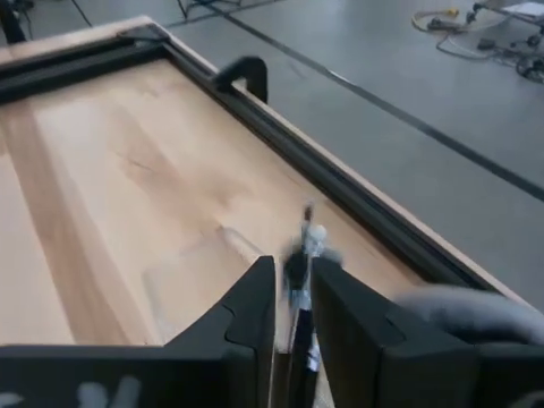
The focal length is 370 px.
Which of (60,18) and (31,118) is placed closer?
(31,118)

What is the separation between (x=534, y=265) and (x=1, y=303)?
1553 mm

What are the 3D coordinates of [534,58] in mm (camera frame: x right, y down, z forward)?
(1637, -910, 2351)

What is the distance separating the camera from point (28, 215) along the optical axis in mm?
308

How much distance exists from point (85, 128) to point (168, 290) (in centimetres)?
23.9

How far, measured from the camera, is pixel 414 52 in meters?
2.48

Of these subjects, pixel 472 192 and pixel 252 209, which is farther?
pixel 472 192

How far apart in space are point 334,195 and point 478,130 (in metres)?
1.87

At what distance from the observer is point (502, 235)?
141.7 centimetres

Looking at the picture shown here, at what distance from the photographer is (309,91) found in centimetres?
211.1

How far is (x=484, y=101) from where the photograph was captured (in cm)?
207.4

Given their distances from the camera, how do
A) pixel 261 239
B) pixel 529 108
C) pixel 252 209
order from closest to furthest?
pixel 261 239 → pixel 252 209 → pixel 529 108

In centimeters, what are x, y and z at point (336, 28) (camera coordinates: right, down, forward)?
(46.7, -128.4, 271.7)

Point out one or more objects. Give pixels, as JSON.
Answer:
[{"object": "clear organizer", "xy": [194, 277]}]

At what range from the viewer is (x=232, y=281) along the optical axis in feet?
0.88

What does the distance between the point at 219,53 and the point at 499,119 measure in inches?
66.65

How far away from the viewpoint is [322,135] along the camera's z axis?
1.82m

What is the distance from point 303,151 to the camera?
0.35 metres
